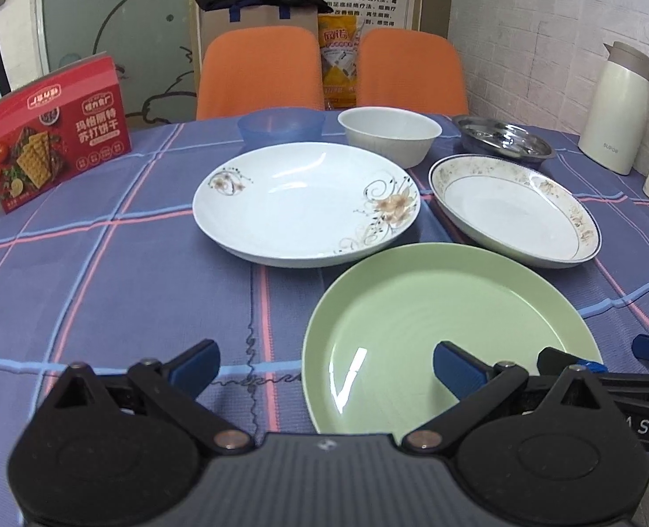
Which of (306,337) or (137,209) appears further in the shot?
(137,209)

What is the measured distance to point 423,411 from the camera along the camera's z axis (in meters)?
0.150

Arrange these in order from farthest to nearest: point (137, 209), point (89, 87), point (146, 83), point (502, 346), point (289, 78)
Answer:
point (146, 83) → point (289, 78) → point (89, 87) → point (137, 209) → point (502, 346)

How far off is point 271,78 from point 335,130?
0.521 metres

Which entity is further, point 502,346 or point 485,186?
point 485,186

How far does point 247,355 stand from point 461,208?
222 mm

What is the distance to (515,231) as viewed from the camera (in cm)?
26.3

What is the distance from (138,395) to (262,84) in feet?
2.988

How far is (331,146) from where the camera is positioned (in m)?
0.316

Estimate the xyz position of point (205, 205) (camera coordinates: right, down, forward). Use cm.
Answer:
(-9.5, -4.6, 24.8)

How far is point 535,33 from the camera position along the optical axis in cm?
63.3

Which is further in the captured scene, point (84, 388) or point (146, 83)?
point (146, 83)

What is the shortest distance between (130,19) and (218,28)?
52.6 centimetres

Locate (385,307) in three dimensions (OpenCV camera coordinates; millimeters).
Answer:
(37, 27, 199)

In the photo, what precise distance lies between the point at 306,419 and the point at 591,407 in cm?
12.6

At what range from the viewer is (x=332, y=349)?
0.577ft

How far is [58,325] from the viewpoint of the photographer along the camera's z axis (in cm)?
17.8

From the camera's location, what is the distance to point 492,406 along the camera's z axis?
0.070 metres

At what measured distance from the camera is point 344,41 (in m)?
1.079

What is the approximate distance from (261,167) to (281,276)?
0.447ft

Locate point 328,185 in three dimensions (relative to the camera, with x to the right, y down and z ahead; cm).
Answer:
(0.4, -7.4, 30.6)

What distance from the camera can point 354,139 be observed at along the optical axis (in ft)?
1.056

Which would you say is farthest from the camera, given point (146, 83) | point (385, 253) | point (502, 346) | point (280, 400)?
point (146, 83)
